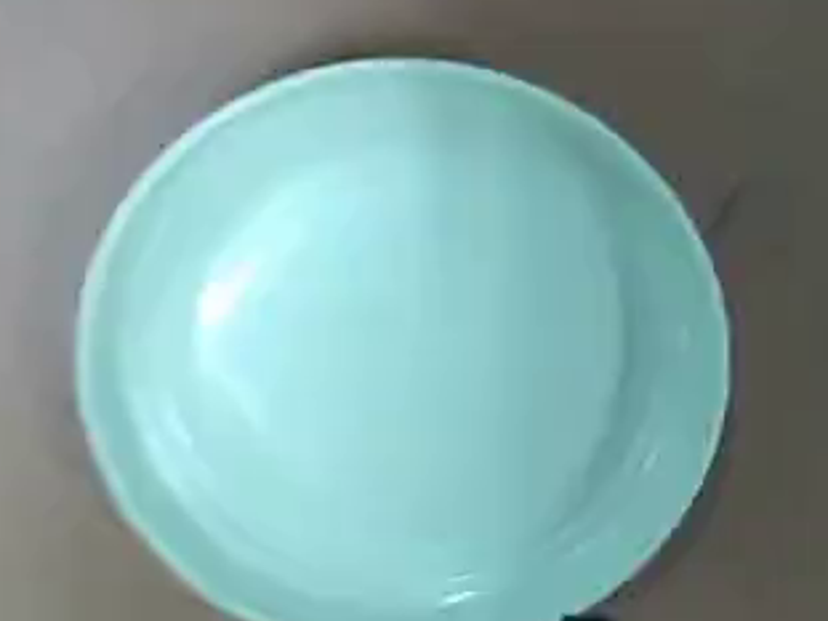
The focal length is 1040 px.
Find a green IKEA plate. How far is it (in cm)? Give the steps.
Position in the image: (406, 321)
Opposite edges: (78, 358), (728, 358)
Apparent size = 728 - 78 = 650 px
Actual size ≈ 19.7 cm
Depth = focal length × actual size / apparent size = 1040 × 19.7 / 650 = 31.5 cm
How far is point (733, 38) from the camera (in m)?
0.299
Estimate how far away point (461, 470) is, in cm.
34.2
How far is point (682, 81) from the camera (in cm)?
30.4
